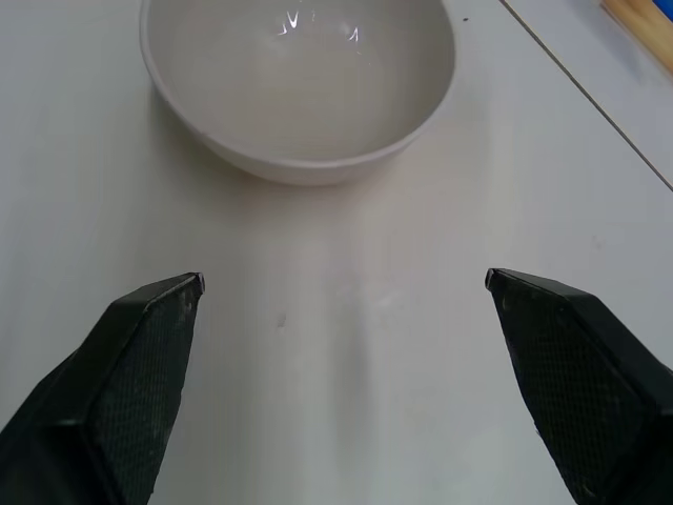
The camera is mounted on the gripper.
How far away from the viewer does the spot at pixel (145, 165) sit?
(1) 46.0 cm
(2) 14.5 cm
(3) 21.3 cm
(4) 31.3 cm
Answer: 3
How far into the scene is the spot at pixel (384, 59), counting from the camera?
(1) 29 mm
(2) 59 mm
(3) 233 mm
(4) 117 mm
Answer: 3
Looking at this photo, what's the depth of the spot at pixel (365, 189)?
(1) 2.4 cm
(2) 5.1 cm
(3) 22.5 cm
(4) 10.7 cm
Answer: 3
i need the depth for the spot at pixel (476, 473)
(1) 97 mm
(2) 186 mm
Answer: 2
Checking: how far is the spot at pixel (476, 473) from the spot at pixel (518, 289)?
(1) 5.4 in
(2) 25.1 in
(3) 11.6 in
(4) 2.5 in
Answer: 1
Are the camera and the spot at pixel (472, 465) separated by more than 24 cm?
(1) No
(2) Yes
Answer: 1
